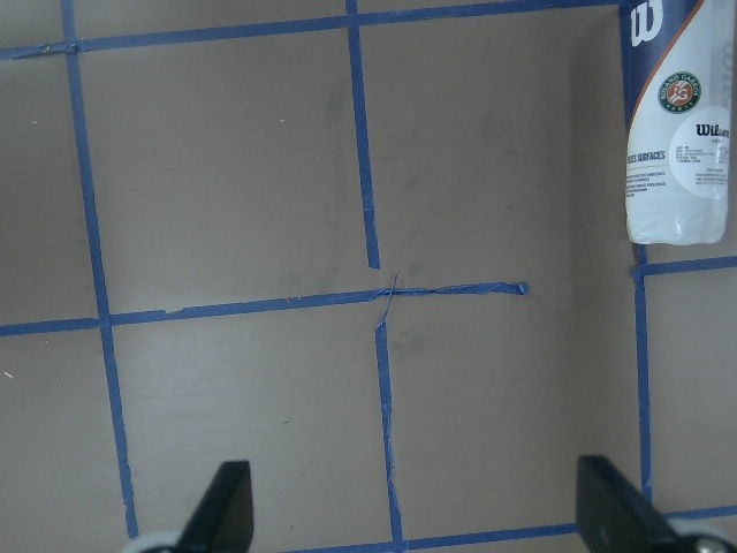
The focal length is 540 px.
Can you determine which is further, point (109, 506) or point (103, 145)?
point (109, 506)

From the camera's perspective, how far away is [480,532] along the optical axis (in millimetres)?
505

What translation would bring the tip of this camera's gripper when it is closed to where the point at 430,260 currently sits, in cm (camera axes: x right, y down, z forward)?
(4.2, -7.3, 31.8)

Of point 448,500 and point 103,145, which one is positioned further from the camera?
point 448,500

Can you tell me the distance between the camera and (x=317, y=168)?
0.468 m

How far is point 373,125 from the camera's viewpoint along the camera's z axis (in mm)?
466

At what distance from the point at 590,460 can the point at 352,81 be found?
39.6cm

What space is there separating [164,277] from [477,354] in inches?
11.40

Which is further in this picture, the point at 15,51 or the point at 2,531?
the point at 2,531

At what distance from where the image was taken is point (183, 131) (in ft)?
1.517

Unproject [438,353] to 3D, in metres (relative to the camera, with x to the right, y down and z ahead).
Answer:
(0.062, 0.068, 0.487)

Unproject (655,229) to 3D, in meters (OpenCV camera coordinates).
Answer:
(0.227, -0.039, 0.424)

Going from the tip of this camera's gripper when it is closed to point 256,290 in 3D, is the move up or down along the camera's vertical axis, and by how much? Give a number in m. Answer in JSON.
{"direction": "up", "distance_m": 0.047}

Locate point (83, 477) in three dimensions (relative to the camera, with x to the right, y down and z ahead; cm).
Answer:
(-26.4, 18.3, 49.1)

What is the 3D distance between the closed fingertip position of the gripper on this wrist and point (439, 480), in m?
0.367

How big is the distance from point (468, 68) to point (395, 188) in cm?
12.0

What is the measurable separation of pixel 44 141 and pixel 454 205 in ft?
1.183

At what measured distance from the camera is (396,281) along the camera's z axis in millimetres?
480

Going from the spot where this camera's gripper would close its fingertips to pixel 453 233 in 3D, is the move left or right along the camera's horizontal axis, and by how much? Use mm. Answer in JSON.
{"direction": "right", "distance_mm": 62}

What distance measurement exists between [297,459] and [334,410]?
0.057m

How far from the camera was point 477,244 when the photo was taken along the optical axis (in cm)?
47.8

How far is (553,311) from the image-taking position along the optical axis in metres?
0.485

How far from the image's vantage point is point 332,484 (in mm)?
497

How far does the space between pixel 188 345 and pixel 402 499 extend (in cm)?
24.4

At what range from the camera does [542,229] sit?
0.478 metres
